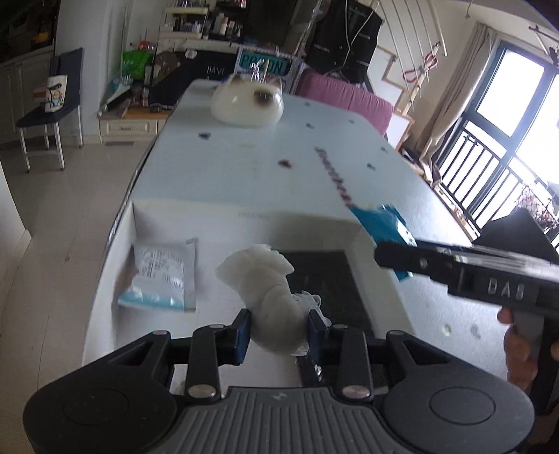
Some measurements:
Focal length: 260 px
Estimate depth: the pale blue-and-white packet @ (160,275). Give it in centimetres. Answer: 20.8 centimetres.
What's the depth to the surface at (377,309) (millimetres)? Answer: 268 millimetres.
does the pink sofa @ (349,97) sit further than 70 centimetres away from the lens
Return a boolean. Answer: True
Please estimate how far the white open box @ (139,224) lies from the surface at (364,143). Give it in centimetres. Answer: 67.1 centimetres.
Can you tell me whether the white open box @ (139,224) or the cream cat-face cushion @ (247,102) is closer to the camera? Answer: The white open box.
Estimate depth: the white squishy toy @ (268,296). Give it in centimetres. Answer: 13.7 centimetres.
